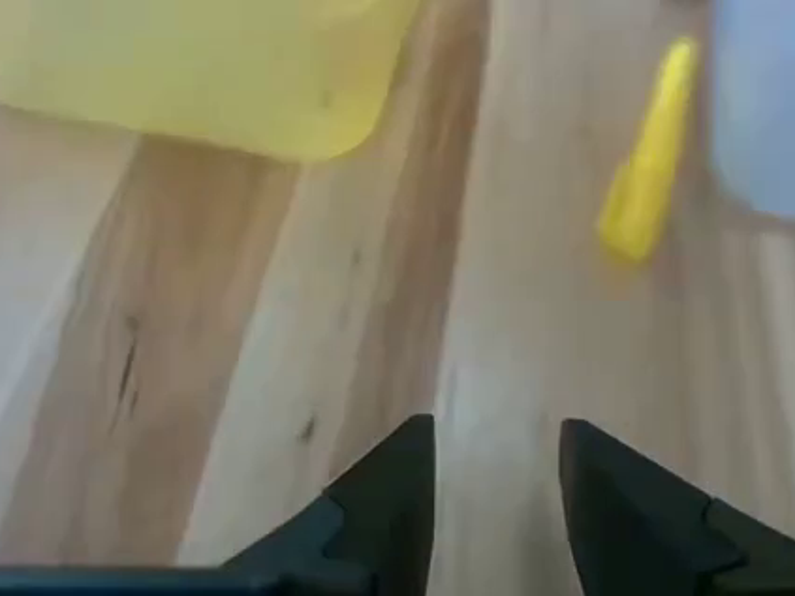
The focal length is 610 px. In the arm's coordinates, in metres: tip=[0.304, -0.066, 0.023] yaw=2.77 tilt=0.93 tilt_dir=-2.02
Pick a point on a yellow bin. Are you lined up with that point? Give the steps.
Yellow bin: at (254, 76)
Where the gripper would land if lowered straight down: (495, 482)
Gap right in the image: about -0.055 m
Gap up in the image: about 0.075 m
Image right, in the arm's axes = (cos(yaw), sin(yaw)) = (cos(2.77), sin(2.77)) = (-0.932, 0.363)
Image up, in the arm's axes = (-sin(yaw), cos(yaw)) = (-0.363, -0.932)
Move = gap right * image right + gap up * image up = -0.055 * (-0.932, 0.363) + 0.075 * (-0.363, -0.932) = (0.024, -0.090) m
New position = tip + move = (0.304, -0.066) + (0.024, -0.090) = (0.328, -0.156) m
Length of the move = sqrt(0.024^2 + (-0.090)^2) = 0.093 m
Lined up (within 0.02 m)? 0.093 >= 0.02, so no
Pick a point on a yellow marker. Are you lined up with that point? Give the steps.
Yellow marker: at (639, 194)
Where the gripper would land if lowered straight down: (495, 482)
Gap right in the image: about 0.038 m
Gap up in the image: about 0.073 m
Image right, in the arm's axes = (cos(yaw), sin(yaw)) = (cos(2.77), sin(2.77)) = (-0.932, 0.363)
Image up, in the arm's axes = (-sin(yaw), cos(yaw)) = (-0.363, -0.932)
Move = gap right * image right + gap up * image up = 0.038 * (-0.932, 0.363) + 0.073 * (-0.363, -0.932) = (-0.062, -0.054) m
New position = tip + move = (0.304, -0.066) + (-0.062, -0.054) = (0.242, -0.120) m
Length of the move = sqrt((-0.062)^2 + (-0.054)^2) = 0.082 m
Lined up (within 0.02 m)? 0.082 >= 0.02, so no
